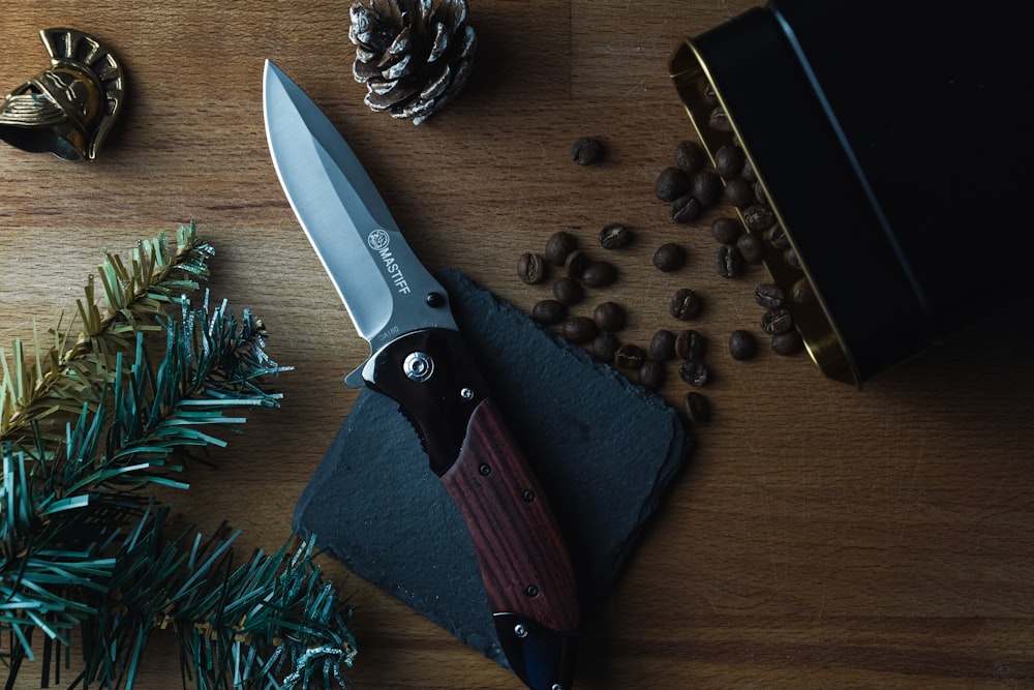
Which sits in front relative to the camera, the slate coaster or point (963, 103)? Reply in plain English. Point (963, 103) is closest.
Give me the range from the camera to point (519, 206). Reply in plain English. Somewhere near 452 millimetres.
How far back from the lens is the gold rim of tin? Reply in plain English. The gold rim of tin sits about 446 millimetres away.
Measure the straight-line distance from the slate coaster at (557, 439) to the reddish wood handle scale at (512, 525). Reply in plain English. Best guess: 35 millimetres.
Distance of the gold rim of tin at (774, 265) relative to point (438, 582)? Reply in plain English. 152 millimetres or so.
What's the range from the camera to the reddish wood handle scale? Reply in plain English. About 431 millimetres from the camera.
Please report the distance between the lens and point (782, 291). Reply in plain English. I'd estimate 444 millimetres.
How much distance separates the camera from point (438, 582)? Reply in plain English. Close to 449 millimetres.
